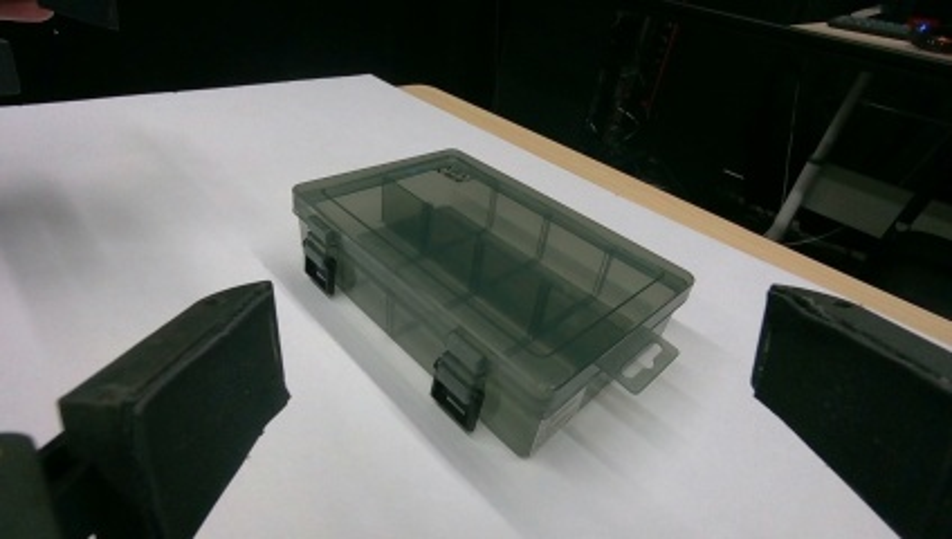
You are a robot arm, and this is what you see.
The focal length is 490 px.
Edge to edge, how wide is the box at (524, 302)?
21.2 centimetres
